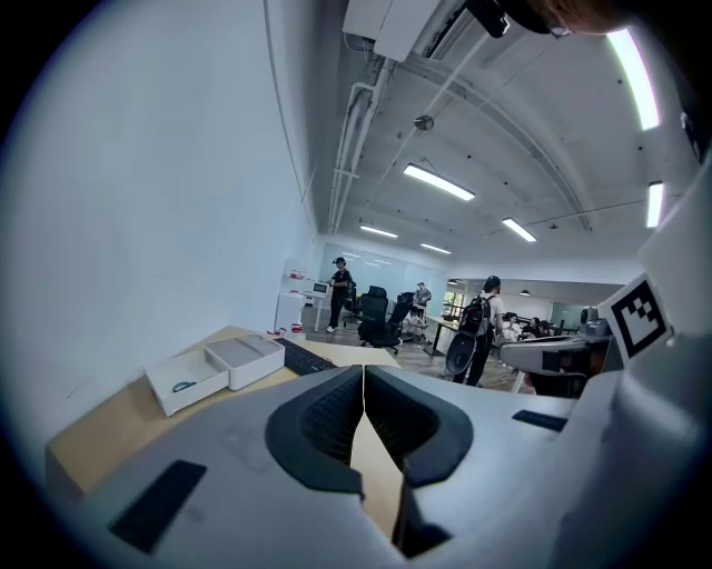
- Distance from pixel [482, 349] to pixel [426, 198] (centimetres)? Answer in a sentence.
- Measured point to point, pixel [426, 198] and pixel [482, 349] are 358.3 centimetres apart.
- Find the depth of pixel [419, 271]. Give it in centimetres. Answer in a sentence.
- Pixel [419, 271] appears at a camera distance of 506.1 centimetres.
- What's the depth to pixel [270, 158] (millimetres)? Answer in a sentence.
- The camera sees pixel [270, 158] at a depth of 876 millimetres.
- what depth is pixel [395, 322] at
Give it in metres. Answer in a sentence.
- In camera coordinates, pixel [395, 322] has a depth of 2.627 metres.
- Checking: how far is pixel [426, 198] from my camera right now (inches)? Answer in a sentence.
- Seen from the camera, pixel [426, 198] lies at a depth of 145.6 inches.
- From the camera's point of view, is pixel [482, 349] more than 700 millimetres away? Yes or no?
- Yes
